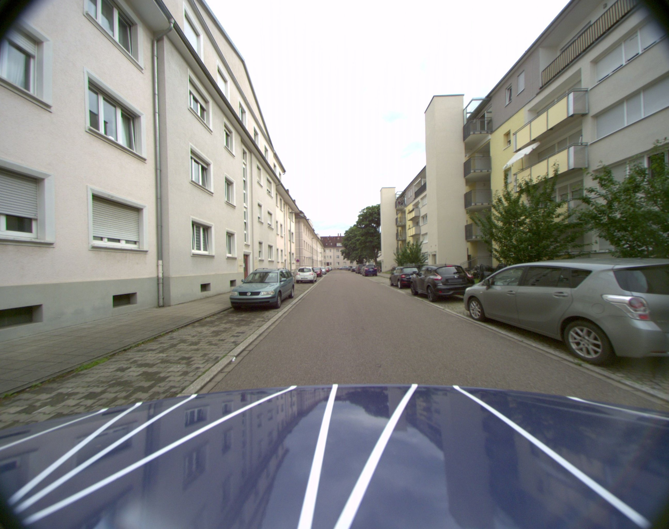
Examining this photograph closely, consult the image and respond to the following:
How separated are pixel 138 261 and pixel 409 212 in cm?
3747

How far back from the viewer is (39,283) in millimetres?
5146

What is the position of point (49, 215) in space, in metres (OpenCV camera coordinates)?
(-6.49, -1.18, 5.32)

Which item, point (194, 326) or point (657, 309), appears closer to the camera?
point (657, 309)

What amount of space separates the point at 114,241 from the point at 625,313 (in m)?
11.4

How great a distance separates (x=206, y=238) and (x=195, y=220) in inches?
57.2

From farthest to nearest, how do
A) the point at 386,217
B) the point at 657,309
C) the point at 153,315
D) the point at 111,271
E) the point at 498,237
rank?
the point at 386,217
the point at 498,237
the point at 153,315
the point at 111,271
the point at 657,309

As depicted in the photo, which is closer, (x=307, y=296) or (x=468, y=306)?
(x=468, y=306)

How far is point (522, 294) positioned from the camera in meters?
4.82

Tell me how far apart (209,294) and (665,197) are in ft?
53.5

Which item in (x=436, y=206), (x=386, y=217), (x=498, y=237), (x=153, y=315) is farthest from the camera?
(x=386, y=217)

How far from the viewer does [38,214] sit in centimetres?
520

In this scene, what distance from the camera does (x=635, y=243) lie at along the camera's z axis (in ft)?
25.0

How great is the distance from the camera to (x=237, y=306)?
748 centimetres

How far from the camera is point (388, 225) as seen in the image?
44757 millimetres

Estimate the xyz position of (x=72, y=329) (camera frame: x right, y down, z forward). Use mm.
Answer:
(-6370, 1521, 5689)

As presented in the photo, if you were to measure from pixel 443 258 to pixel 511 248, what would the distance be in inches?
321

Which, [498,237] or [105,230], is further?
[498,237]

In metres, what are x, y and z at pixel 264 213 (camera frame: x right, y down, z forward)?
(-6.06, -4.57, 20.00)

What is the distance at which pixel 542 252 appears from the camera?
1186 centimetres

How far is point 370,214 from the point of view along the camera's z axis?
2262 inches

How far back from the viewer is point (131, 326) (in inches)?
250

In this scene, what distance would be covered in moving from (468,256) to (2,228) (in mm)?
26182
